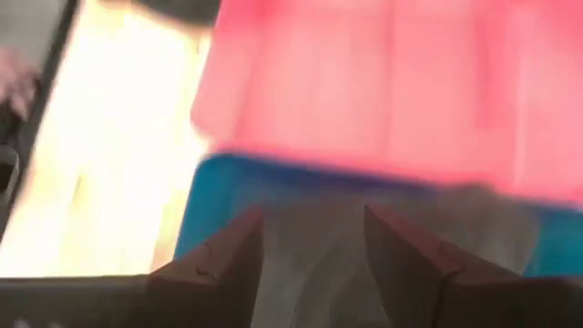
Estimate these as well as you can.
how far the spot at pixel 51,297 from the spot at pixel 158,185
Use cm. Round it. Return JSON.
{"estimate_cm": 25}
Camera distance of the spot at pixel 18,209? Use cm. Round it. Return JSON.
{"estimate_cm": 28}
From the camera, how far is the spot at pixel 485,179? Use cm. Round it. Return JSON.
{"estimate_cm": 24}
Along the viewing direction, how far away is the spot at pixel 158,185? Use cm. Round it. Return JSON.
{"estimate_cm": 27}
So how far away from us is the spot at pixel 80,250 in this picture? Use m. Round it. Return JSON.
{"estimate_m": 0.26}
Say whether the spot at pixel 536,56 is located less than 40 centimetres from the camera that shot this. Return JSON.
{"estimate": true}
